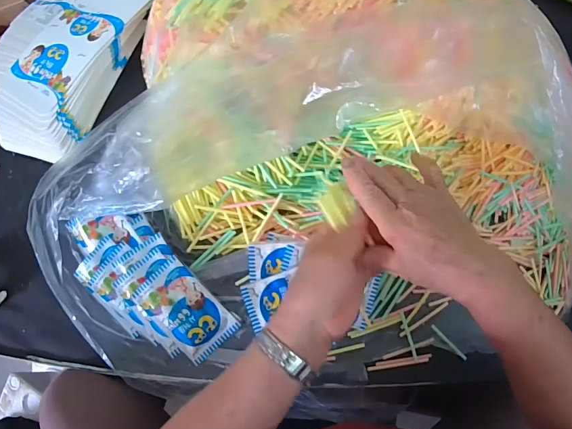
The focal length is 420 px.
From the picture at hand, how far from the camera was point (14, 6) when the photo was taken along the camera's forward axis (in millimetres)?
752

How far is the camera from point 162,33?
457mm

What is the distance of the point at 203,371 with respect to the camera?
0.42m

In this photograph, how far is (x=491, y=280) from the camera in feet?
0.95

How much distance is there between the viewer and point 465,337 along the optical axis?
422mm

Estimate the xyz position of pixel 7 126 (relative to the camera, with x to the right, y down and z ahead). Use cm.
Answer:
(-40.5, -13.3, 50.0)

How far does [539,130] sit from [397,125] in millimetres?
178

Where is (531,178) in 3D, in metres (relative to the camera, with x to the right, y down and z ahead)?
(0.301, -0.044, 0.441)

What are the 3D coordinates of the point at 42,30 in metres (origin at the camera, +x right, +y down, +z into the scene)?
(-0.388, -0.304, 0.541)

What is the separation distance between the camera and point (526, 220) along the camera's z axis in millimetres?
438

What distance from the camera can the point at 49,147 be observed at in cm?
49.6

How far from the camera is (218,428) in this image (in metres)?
0.29

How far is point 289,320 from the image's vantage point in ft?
1.05
